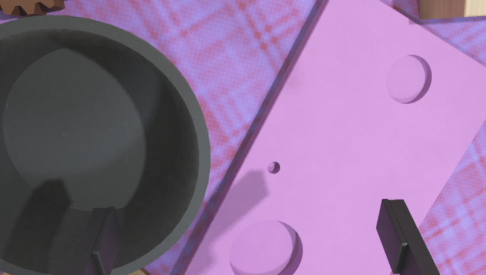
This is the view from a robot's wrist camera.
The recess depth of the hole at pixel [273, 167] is 0.4 centimeters.
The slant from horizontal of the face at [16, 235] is 86 degrees.
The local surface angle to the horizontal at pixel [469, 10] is 0 degrees.
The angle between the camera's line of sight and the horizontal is 73 degrees.
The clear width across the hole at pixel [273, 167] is 0.7 centimeters.
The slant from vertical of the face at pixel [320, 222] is 90 degrees.
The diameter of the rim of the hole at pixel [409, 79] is 2.4 centimeters.
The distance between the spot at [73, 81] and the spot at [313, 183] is 12.5 centimeters.
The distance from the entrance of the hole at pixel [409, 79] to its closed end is 0.4 centimeters.
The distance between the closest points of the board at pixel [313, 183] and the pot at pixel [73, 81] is 2.2 centimeters.
